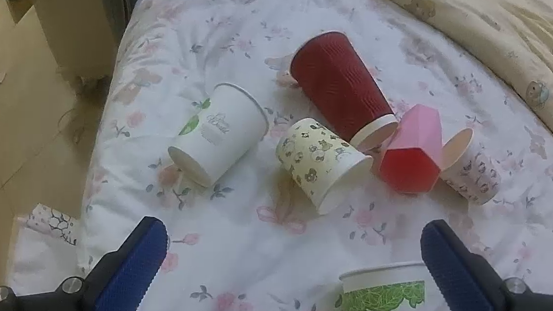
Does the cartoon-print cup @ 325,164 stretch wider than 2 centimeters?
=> Yes.
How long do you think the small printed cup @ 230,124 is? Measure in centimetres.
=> Approximately 9.4 centimeters.
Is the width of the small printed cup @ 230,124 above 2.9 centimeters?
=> Yes.
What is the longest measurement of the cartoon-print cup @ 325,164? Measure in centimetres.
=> Approximately 8.6 centimeters.
